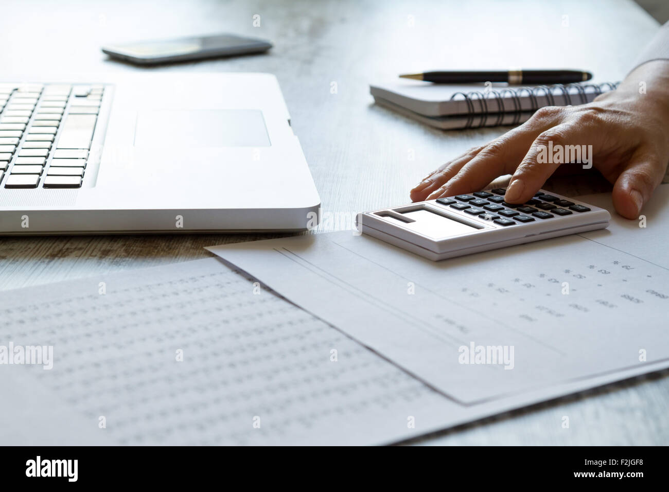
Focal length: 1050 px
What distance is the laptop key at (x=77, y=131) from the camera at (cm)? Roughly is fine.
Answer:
about 54cm
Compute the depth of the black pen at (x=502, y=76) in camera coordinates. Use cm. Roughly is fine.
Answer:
about 72cm
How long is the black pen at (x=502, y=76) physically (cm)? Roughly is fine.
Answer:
about 13cm
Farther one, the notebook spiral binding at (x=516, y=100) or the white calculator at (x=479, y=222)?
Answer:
the notebook spiral binding
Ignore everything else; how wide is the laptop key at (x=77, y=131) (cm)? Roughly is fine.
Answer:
about 2cm
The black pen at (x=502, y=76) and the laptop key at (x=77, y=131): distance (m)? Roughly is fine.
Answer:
about 0.31m
